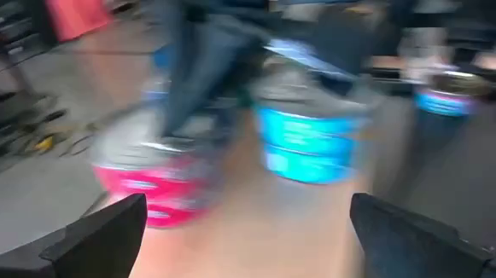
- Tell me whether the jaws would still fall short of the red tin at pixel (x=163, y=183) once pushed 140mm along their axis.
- No.
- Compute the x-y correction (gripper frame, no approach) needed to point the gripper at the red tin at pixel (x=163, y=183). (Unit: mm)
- Left by 51mm and down by 23mm.
